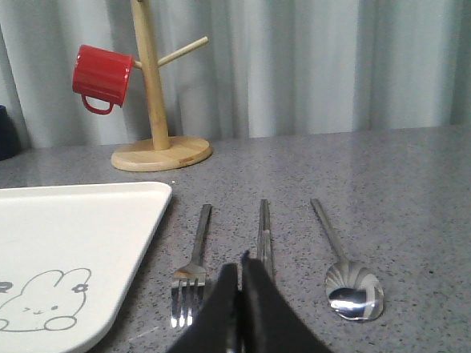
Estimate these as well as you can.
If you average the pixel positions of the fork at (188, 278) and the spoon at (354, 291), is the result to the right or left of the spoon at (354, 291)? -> left
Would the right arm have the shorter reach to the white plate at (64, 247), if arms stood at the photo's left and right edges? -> no
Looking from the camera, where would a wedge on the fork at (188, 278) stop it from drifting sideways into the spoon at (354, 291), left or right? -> right
